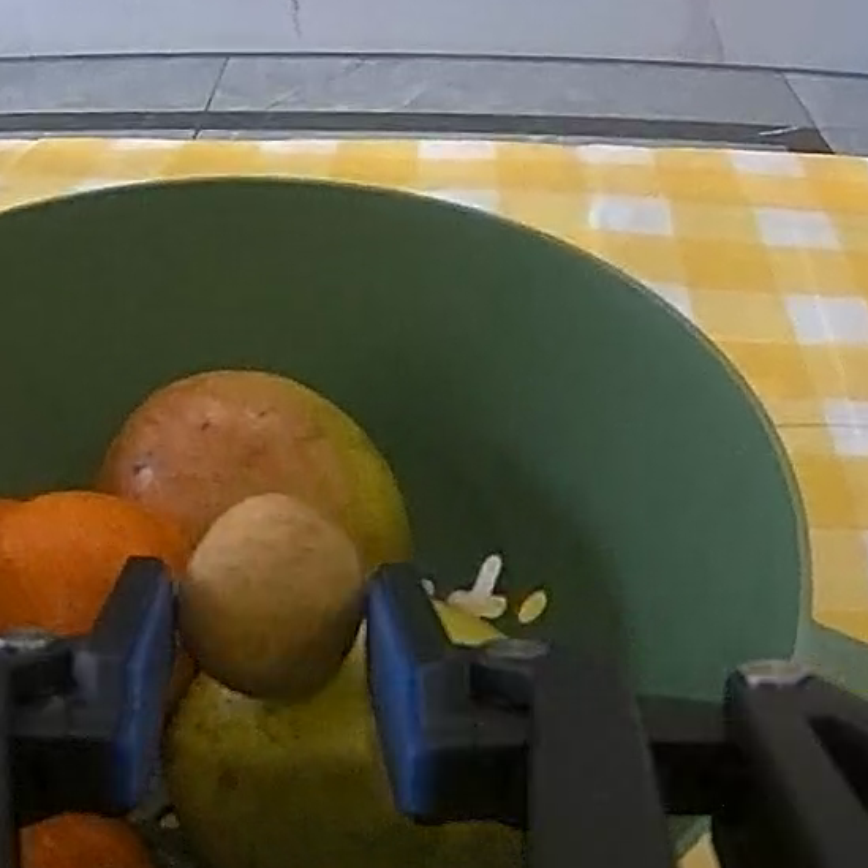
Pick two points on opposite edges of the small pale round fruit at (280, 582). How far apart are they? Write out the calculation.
Physical span ≈ 2.4 cm
Edge pixels: (228, 687), (316, 511)
Apparent span = √((316 − 228)² + (687 − 511)²) = 197 px
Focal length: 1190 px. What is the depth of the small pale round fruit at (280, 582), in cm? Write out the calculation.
Distance from the camera = focal length × physical span / apparent span = 1190 × 2.4 / 197 = 14.5 cm
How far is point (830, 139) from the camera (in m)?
1.385
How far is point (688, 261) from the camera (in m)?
0.380
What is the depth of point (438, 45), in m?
1.611
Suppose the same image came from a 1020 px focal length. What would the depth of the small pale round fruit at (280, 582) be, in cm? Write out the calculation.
Distance from the camera = focal length × physical span / apparent span = 1020 × 2.4 / 197 = 12.4 cm
